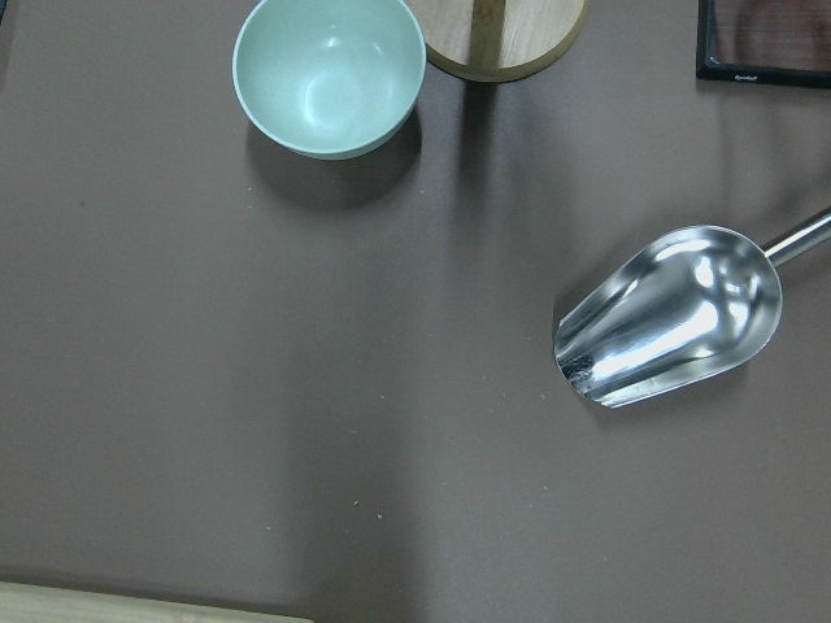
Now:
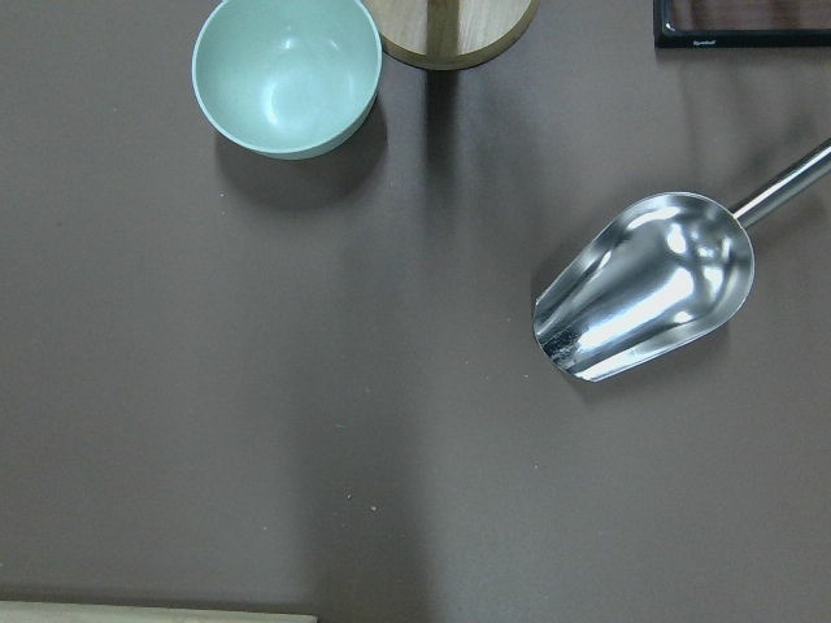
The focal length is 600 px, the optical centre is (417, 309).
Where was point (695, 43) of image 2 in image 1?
[736, 77]
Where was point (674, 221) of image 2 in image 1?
[704, 254]
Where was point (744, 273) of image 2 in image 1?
[770, 312]
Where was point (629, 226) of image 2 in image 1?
[658, 256]
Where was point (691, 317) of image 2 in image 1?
[712, 352]
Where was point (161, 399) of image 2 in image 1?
[173, 389]
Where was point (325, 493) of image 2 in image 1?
[331, 497]
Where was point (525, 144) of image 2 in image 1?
[559, 164]
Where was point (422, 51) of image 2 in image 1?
[463, 61]
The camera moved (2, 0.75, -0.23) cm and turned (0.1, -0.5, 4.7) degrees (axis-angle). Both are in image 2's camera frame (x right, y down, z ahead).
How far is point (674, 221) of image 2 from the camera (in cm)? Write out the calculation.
Match in image 1: (704, 254)
Lens distortion: small
Without the rotation = (704, 254) rotated by (-0.1, 0.5, -4.7) degrees = (705, 231)
Parallax in x = 705 - 674 = 31 px
Pixels from centre = 705 - 417 = 288 px
Depth = (focal length * move right - pixels from centre * move ahead) / parallax = (600 * 2 - 288 * (-0.23)) / 31 = (1200 - (-66.24)) / 31 = 1266.24 / 31 = 40.8 cm
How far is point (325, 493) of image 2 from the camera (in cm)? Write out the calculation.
Match in image 1: (331, 497)
Lens distortion: small
Without the rotation = (331, 497) rotated by (-0.1, 0.5, -4.7) degrees = (352, 504)
Parallax in x = 352 - 325 = 27 px
Pixels from centre = 352 - 417 = -65 px
Depth = (focal length * move right - pixels from centre * move ahead) / parallax = (600 * 2 - (-65) * (-0.23)) / 27 = (1200 - 14.95) / 27 = 1185.05 / 27 = 43.9 cm
